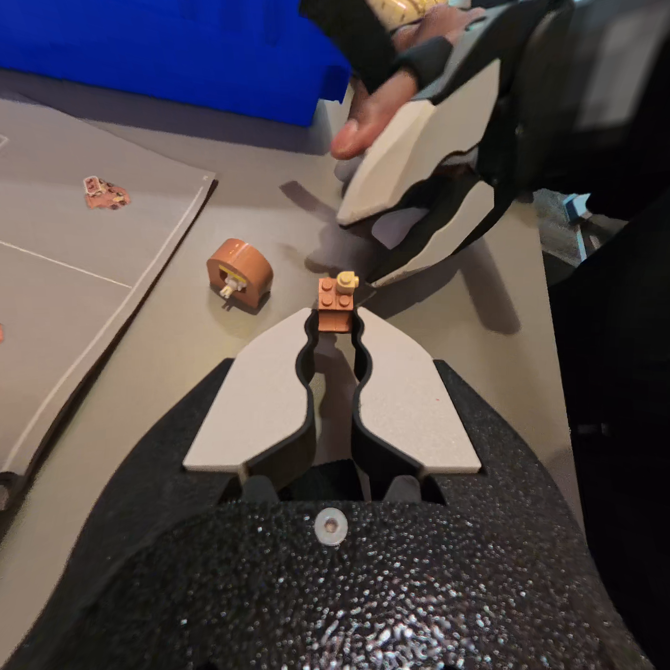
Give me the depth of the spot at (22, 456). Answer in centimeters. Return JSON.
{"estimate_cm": 11.0}
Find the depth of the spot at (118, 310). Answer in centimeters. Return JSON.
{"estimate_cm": 14.2}
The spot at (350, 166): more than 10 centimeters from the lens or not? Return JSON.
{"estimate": true}
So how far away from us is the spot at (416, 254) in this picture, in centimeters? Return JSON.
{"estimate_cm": 14.9}
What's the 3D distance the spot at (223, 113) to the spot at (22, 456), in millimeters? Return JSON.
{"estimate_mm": 245}
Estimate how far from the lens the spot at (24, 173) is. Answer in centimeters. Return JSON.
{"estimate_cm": 15.4}
